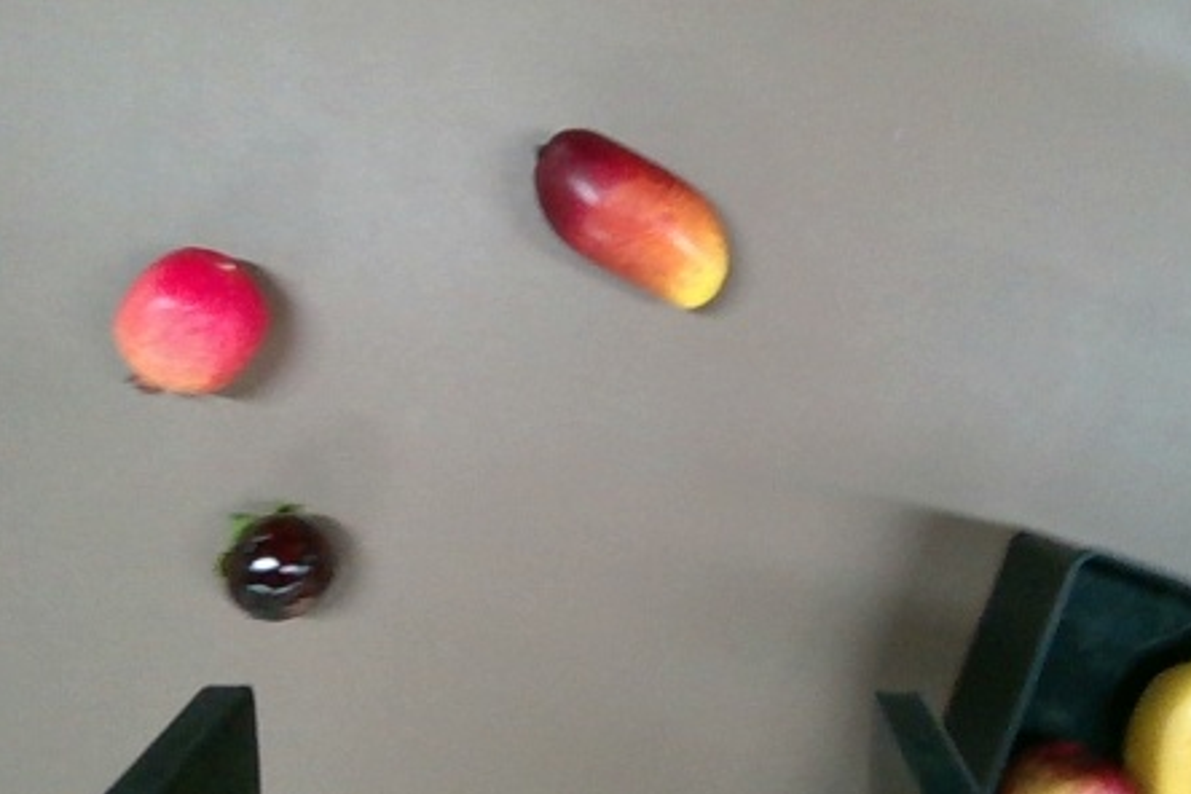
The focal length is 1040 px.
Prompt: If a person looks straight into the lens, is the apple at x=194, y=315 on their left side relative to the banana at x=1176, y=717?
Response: no

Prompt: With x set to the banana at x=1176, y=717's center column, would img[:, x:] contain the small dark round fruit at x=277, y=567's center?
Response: no

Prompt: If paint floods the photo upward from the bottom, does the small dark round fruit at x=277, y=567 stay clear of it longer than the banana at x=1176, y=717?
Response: yes

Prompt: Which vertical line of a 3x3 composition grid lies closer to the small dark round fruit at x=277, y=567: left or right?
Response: left

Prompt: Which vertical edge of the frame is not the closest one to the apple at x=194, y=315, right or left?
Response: right

